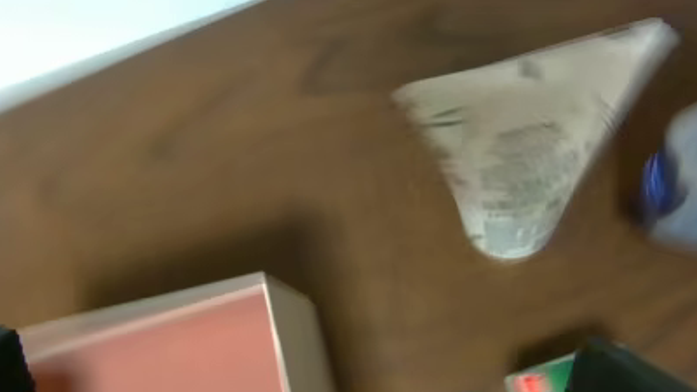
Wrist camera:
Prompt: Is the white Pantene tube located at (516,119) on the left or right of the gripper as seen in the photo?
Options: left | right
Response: right

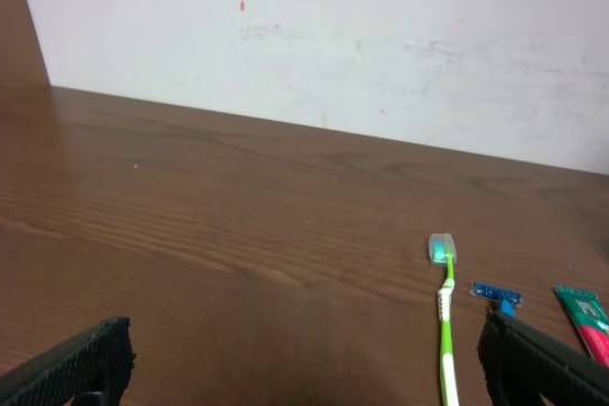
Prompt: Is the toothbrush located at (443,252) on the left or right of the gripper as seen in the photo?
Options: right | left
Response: right

